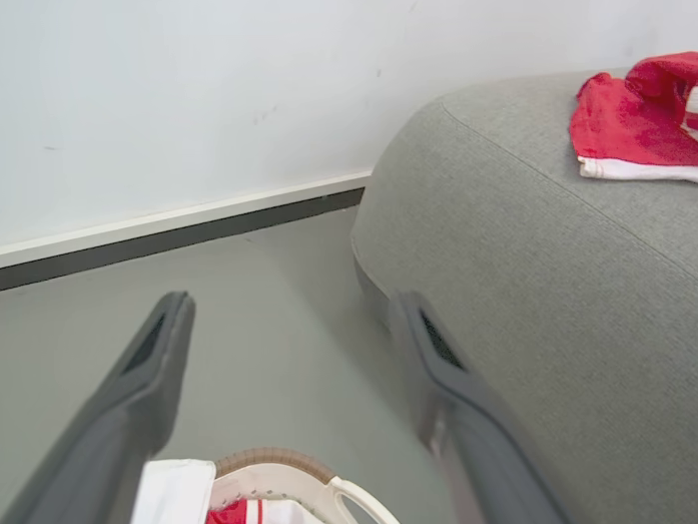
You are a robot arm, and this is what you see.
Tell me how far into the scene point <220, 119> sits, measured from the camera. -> 645 mm
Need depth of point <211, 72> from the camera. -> 595 mm
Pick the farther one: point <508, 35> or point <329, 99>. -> point <508, 35>
